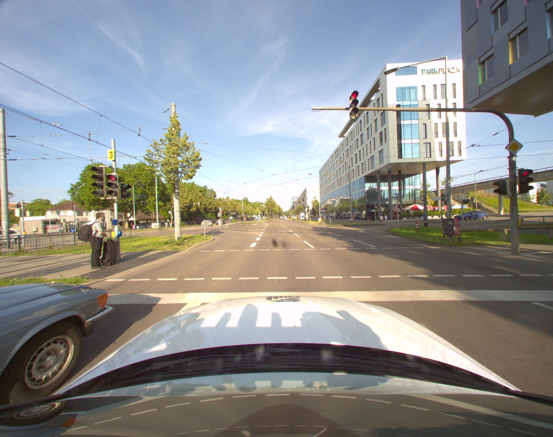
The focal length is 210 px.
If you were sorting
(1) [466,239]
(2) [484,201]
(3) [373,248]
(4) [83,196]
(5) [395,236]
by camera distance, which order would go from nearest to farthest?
(3) [373,248]
(1) [466,239]
(5) [395,236]
(4) [83,196]
(2) [484,201]

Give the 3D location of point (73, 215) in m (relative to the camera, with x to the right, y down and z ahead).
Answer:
(-62.48, -0.42, 62.51)

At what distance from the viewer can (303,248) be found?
31.7 ft

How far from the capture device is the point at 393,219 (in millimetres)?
41804

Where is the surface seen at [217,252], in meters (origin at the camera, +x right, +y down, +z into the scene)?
(-2.77, 1.56, 9.19)

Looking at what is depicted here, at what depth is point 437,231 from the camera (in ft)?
51.2

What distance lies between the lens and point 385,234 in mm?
15112

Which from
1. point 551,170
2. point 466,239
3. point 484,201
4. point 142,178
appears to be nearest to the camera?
point 466,239

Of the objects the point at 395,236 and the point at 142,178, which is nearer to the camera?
the point at 395,236

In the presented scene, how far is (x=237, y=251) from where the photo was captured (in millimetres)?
9267

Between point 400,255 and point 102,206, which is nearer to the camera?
point 400,255

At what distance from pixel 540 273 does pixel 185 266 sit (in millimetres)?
9782

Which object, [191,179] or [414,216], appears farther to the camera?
[414,216]

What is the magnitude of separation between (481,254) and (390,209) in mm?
37572

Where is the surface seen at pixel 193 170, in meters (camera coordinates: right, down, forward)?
(-4.81, -2.59, 11.51)

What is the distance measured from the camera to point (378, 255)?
25.3 ft

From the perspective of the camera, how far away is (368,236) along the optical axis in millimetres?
14054

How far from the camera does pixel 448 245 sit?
31.7ft

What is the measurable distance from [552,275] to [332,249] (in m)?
6.00

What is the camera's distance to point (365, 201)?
163 feet

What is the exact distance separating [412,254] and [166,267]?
344 inches

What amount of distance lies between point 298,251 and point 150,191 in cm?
5289

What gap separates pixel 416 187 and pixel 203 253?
180ft
